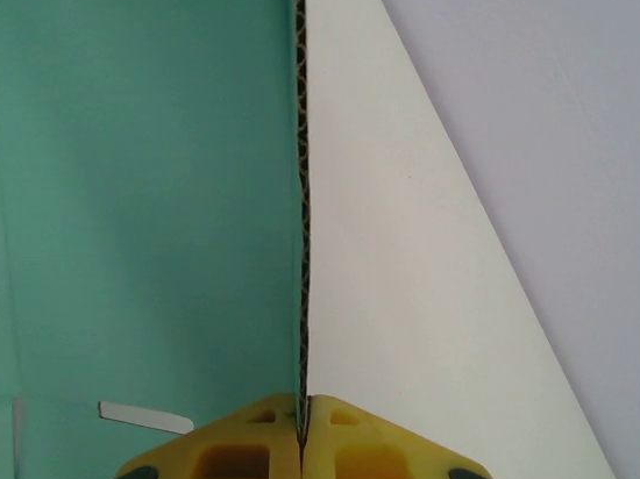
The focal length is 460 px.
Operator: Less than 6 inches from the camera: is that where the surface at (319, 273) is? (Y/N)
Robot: N
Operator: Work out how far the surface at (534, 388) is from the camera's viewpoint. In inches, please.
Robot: About 18.2 inches from the camera.
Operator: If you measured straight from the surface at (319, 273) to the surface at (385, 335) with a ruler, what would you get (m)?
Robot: 0.073 metres
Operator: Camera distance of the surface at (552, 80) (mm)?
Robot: It's roughly 428 millimetres from the lens.
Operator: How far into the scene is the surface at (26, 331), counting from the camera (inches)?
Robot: It's 7.5 inches away.
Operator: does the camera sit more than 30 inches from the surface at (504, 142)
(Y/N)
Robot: N
